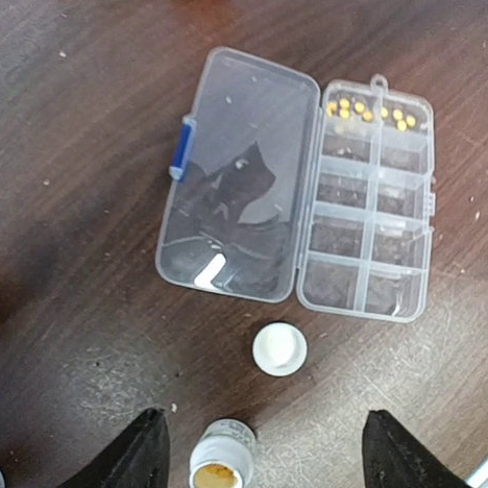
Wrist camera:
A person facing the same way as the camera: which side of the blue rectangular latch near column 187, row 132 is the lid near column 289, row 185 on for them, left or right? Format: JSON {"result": "right"}
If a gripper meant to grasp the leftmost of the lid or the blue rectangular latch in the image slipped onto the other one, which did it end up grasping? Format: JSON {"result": "the lid"}
